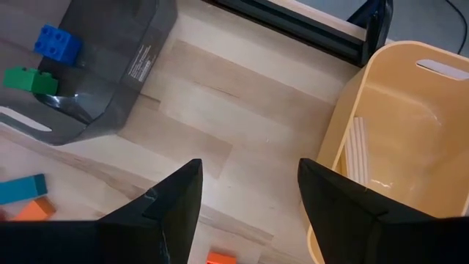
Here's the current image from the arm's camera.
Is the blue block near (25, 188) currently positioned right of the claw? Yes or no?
No.
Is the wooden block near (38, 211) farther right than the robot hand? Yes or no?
No.
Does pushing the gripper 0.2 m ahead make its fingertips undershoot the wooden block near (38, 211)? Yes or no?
No.
